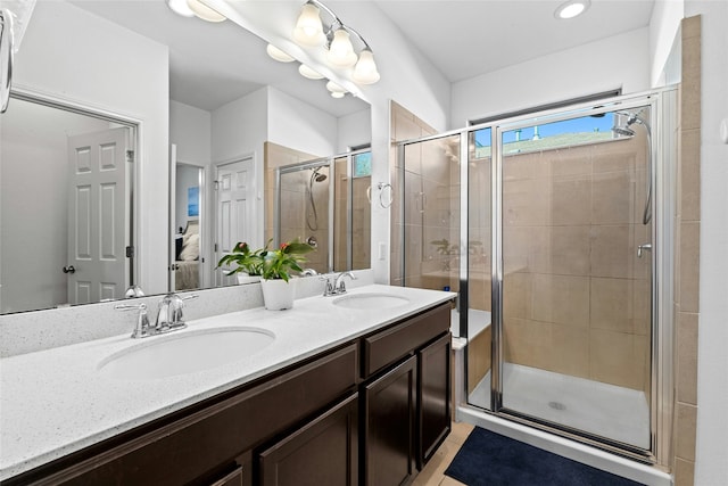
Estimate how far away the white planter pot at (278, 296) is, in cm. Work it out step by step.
Opposite edges: (262, 294), (295, 294)
Physical size: about 13.3 cm
Apparent size = 295 - 262 = 33 px
Focal length: about 330 px
Depth = focal length * physical size / apparent size = 330 * 13.3 / 33 = 133.0 cm
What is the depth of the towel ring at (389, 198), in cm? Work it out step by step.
Opposite edges: (383, 182), (387, 208)
Physical size: about 18.0 cm
Apparent size = sqrt((387 - 383)^2 + (208 - 182)^2) = 26 px
Depth = focal length * physical size / apparent size = 330 * 18.0 / 26 = 228.5 cm
